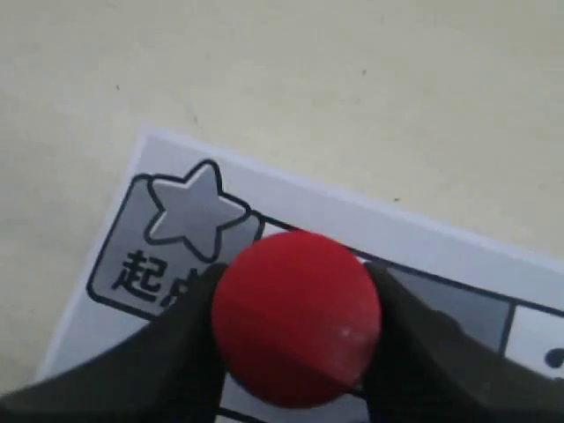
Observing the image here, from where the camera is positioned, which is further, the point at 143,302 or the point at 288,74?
the point at 288,74

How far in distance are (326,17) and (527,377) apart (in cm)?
15.7

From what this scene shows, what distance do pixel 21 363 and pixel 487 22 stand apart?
22.0 cm

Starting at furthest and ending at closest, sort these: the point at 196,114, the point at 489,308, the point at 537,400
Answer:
1. the point at 196,114
2. the point at 489,308
3. the point at 537,400

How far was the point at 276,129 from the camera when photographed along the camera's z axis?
171 mm

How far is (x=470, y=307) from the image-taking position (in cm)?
15.3

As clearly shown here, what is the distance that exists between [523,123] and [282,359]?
0.138m

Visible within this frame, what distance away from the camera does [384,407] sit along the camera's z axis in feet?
0.301

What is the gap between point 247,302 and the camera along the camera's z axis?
0.298 ft

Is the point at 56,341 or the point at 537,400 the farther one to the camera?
the point at 56,341

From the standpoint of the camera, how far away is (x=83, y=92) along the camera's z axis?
0.177m

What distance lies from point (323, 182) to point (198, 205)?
48 millimetres

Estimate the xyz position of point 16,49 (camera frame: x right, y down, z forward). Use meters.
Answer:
(-0.110, -0.060, 0.183)

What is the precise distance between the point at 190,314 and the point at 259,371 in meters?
0.018

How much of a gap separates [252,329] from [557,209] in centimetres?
13.1

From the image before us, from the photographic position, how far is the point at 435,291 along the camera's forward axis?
15.5 cm

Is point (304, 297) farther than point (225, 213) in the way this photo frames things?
No

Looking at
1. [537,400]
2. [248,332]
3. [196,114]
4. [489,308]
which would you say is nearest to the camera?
[537,400]

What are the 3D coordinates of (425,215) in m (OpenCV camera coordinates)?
(0.053, 0.008, 0.161)

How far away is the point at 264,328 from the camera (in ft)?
0.290

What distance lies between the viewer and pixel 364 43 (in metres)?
0.179

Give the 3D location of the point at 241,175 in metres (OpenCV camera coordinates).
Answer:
(-0.015, -0.007, 0.167)

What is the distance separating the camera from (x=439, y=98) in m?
0.173
